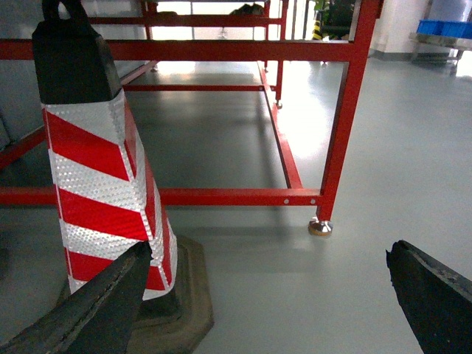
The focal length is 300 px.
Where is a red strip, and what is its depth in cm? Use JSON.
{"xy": [87, 149], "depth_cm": 47.4}
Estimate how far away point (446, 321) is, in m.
0.078
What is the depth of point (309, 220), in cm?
101.4
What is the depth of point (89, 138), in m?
0.468
